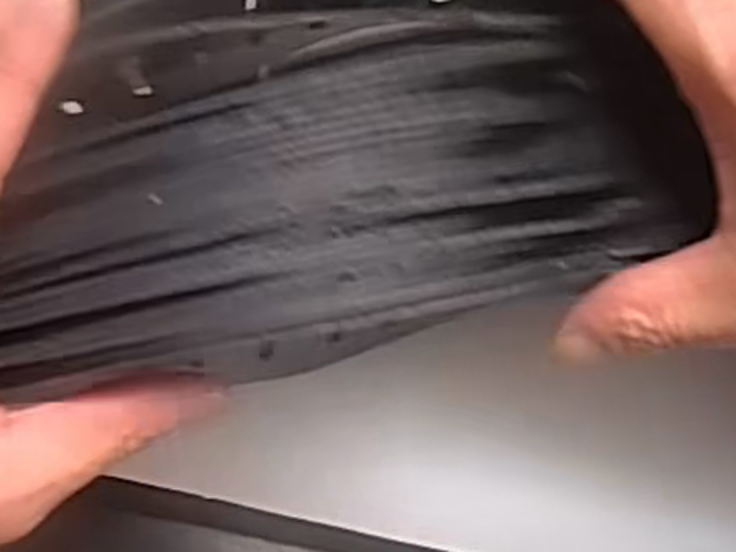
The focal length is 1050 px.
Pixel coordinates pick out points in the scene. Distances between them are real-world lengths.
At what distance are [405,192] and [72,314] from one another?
0.083 m

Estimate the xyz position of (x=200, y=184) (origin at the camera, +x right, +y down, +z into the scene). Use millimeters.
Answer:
(-38, -21, 238)

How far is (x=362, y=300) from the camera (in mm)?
242

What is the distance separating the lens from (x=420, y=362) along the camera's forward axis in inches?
13.37

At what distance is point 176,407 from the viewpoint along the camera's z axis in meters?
0.271

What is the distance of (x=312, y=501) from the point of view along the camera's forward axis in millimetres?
342

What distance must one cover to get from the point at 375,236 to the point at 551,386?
0.422 ft

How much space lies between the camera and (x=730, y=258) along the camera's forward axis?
0.837ft

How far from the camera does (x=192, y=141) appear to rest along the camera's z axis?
0.237 metres

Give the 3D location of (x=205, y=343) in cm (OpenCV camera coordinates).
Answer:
(-3.9, 1.6, 24.9)

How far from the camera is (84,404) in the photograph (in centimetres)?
26.5

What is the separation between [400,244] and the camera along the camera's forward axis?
9.57 inches

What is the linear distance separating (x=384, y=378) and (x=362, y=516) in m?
0.044

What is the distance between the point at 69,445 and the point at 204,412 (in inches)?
1.38

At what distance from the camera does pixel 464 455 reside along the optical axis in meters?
0.350

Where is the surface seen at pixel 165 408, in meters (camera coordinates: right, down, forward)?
(-0.052, 0.034, 0.270)
